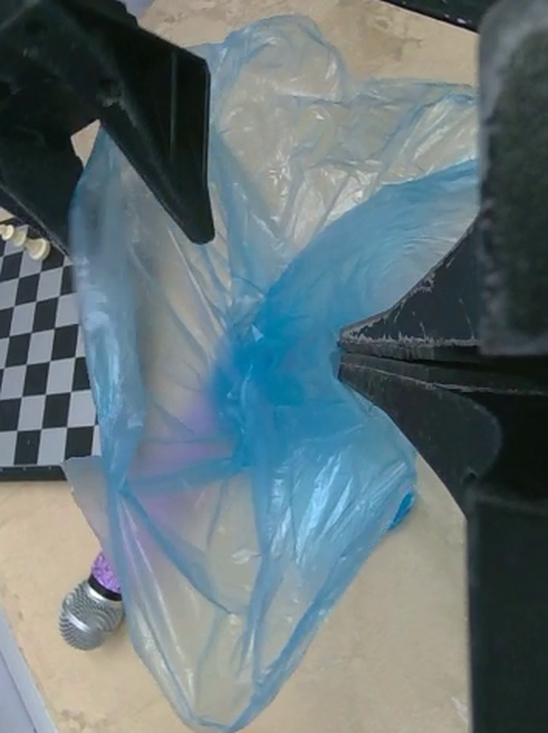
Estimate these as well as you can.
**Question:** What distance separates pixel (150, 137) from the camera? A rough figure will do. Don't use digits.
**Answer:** twenty-three centimetres

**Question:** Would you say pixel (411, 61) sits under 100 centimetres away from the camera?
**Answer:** yes

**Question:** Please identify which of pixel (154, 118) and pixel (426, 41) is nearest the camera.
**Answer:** pixel (154, 118)

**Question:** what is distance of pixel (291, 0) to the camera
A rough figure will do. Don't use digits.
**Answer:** sixty-two centimetres

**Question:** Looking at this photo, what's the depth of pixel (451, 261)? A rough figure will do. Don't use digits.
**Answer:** eight centimetres

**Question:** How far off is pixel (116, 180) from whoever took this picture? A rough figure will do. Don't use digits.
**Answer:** twenty-seven centimetres

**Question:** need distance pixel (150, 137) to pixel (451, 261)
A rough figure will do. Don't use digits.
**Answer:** eighteen centimetres

